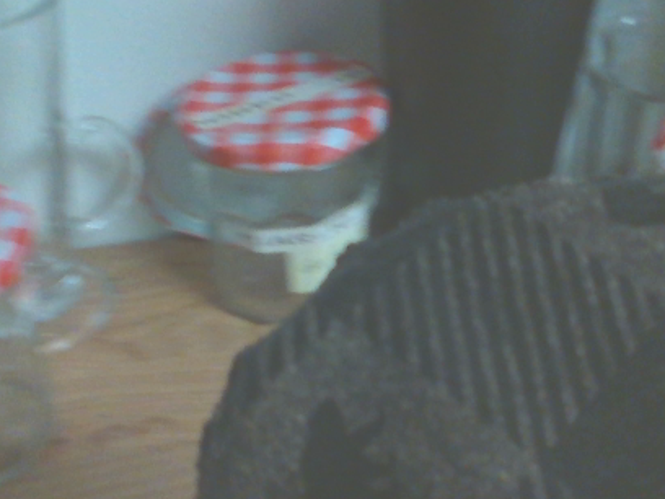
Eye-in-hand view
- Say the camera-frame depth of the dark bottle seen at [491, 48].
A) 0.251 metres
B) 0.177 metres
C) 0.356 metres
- C
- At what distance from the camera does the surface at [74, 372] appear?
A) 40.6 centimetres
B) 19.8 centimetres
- A
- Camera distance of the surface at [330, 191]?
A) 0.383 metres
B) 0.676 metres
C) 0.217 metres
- A
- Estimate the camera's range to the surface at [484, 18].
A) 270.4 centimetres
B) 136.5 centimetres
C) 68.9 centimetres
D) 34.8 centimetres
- D
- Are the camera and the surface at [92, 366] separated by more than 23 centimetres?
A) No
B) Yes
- B
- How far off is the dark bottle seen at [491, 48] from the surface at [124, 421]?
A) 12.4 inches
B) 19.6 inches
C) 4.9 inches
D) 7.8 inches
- D
